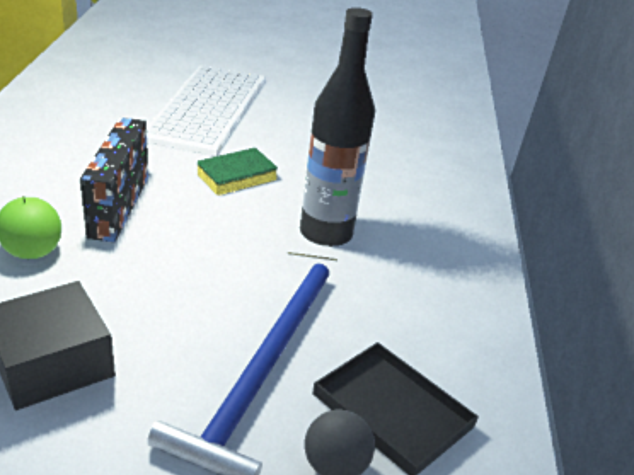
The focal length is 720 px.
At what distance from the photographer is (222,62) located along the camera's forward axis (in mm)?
1449

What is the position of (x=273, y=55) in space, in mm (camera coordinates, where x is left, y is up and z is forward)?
(91, 372, 1502)

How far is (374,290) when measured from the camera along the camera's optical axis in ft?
3.007

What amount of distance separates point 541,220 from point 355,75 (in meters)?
1.282

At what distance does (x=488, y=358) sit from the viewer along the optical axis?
2.751 feet

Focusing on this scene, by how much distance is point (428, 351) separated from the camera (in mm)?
836

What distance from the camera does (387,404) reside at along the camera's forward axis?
2.484 feet

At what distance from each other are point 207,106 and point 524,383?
72.1cm

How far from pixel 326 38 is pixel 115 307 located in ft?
3.163

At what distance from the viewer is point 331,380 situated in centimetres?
77.2

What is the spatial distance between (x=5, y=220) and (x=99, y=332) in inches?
9.32

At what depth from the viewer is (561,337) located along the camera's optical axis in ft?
5.449

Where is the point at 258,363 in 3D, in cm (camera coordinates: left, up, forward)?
(6.3, -13.4, 75.2)

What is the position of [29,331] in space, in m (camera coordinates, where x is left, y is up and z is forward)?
(0.290, -0.094, 0.699)

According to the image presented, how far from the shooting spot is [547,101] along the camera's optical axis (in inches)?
85.57

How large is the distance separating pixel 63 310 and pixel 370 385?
1.109 feet

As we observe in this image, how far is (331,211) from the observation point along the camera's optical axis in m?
0.950

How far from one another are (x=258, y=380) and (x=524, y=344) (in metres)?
0.332
